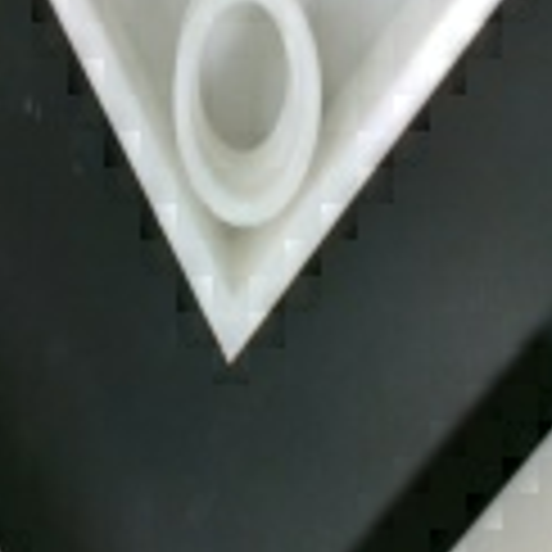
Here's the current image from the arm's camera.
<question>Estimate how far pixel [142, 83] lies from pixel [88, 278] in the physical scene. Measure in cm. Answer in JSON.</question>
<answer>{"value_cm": 3.9}</answer>
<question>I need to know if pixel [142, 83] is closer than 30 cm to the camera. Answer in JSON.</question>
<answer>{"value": true}</answer>
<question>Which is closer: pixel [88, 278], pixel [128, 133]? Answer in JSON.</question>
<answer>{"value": "pixel [128, 133]"}</answer>
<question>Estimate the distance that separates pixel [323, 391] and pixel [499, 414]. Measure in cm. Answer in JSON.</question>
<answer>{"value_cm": 5.1}</answer>
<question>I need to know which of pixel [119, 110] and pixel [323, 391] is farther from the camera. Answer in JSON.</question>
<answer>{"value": "pixel [323, 391]"}</answer>
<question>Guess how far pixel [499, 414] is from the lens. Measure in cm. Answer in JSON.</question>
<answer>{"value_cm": 21.0}</answer>
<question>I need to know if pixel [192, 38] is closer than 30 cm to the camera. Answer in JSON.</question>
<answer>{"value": true}</answer>
